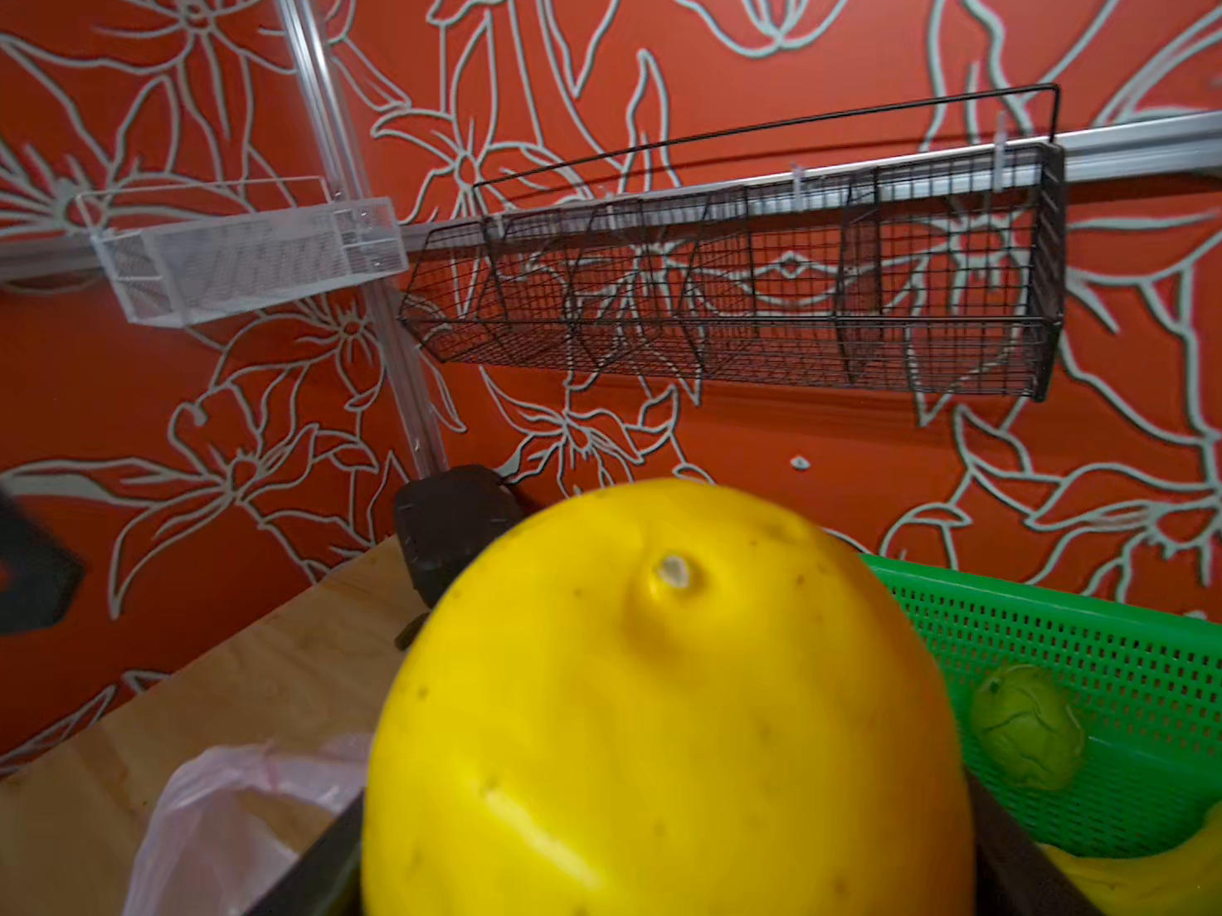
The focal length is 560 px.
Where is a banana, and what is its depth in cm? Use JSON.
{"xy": [1185, 888], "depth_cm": 30.3}
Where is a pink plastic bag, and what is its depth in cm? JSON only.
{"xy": [211, 857], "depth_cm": 21.9}
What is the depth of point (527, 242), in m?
0.654
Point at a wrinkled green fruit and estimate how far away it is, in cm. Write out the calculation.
Position in the image: (1030, 733)
Edge pixels: (990, 758), (1068, 701)
Size in the image = sqrt((1068 - 990)^2 + (758 - 701)^2) = 97 px
True size ≈ 6.2 cm
Depth = focal length * true size / size in the image = 560 * 6.2 / 97 = 35.8 cm
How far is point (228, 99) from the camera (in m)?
0.667
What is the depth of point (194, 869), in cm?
21.6
